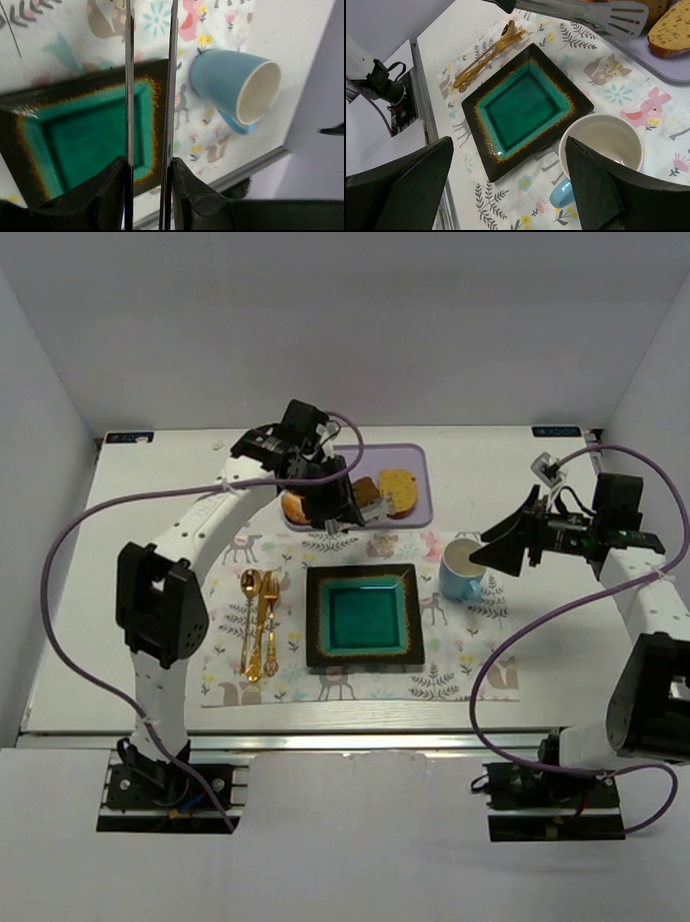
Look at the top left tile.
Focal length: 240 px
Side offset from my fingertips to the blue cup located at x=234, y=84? 0.094 m to the right
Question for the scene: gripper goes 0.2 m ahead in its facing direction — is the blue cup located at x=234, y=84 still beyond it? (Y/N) N
